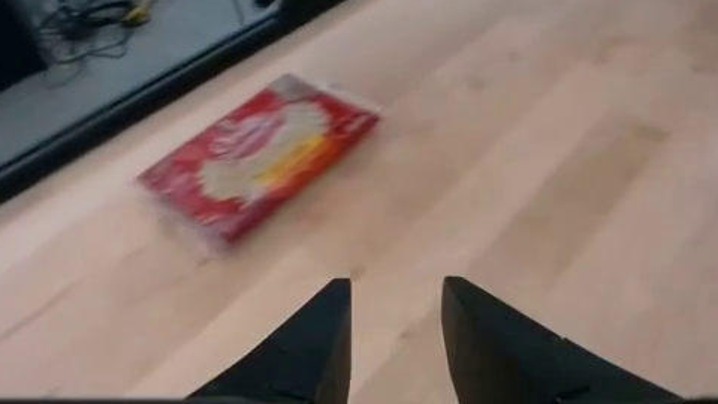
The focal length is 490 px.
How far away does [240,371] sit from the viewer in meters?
0.06

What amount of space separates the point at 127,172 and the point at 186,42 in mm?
2124

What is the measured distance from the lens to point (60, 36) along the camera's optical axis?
7.932 feet

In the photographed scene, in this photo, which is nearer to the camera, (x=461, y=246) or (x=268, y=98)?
(x=461, y=246)

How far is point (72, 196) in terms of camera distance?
1.177 ft

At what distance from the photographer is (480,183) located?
0.34 metres

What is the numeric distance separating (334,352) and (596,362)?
0.04 m

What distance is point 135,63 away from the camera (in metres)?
2.19

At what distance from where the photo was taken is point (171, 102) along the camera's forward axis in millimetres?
431

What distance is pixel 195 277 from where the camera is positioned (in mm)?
301

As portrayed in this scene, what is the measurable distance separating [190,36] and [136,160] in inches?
85.21

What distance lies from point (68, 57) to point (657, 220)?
102.94 inches

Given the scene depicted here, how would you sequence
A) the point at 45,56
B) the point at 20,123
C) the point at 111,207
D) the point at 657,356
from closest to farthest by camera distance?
the point at 657,356, the point at 111,207, the point at 20,123, the point at 45,56

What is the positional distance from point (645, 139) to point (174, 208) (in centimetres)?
33.9

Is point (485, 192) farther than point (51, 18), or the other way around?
point (51, 18)

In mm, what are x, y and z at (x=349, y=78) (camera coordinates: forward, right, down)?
(436, -9, -109)

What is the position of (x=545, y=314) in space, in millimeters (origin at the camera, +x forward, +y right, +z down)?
(267, 103, 63)

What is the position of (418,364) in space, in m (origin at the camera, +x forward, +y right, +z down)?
(0.253, 0.031, 0.086)

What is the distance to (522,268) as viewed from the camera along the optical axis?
0.948 feet

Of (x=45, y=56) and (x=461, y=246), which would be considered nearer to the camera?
(x=461, y=246)

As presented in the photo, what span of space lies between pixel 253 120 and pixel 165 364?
195mm

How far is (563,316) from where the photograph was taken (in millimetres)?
266

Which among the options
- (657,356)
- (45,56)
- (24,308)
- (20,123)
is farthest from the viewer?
(45,56)
